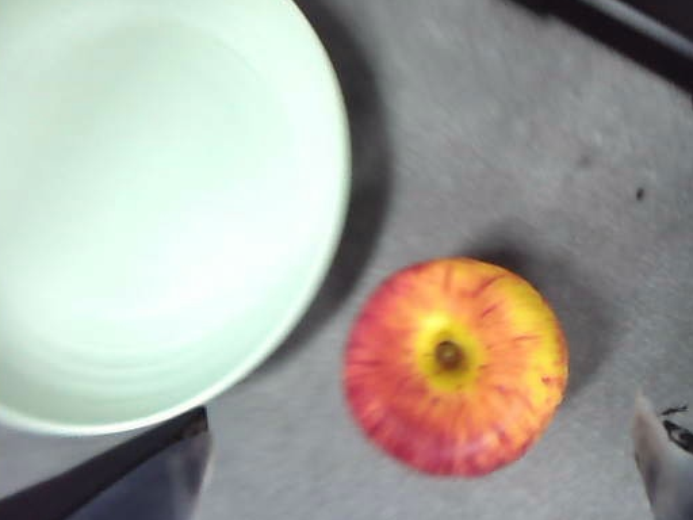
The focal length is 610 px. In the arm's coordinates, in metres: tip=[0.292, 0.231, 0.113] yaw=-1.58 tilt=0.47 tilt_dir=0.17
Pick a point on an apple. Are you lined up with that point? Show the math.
Apple: pixel (455, 369)
Where the gripper would land: (441, 409)
Offset right in the image ~ 0.004 m
Offset up in the image ~ 0.012 m
Image right, in the arm's axes = (cos(yaw), sin(yaw)) = (cos(-1.58), sin(-1.58)) = (-0.009, -1.000)
Image up, in the arm's axes = (-sin(yaw), cos(yaw)) = (1.000, -0.009)
Move = offset right * image right + offset up * image up = 0.004 * (-0.009, -1.000) + 0.012 * (1.000, -0.009) = (0.012, -0.004) m
New position = tip + move = (0.292, 0.231) + (0.012, -0.004) = (0.304, 0.227) m
Length of the move = sqrt(0.012**2 + (-0.004)**2) = 0.013 m
Lined up (within 0.02 m)? 0.013 < 0.02, so yes
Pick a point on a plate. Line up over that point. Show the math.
Plate: pixel (169, 133)
Where the gripper would land: (441, 409)
Offset right in the image ~ -0.119 m
Offset up in the image ~ 0.108 m
Image right, in the arm's axes = (cos(yaw), sin(yaw)) = (cos(-1.58), sin(-1.58)) = (-0.009, -1.000)
Image up, in the arm's axes = (-sin(yaw), cos(yaw)) = (1.000, -0.009)
Move = offset right * image right + offset up * image up = -0.119 * (-0.009, -1.000) + 0.108 * (1.000, -0.009) = (0.109, 0.118) m
New position = tip + move = (0.292, 0.231) + (0.109, 0.118) = (0.401, 0.349) m
Length of the move = sqrt(0.109**2 + 0.118**2) = 0.161 m
Lined up to begin with (within 0.02 m)? 0.161 >= 0.02, so no
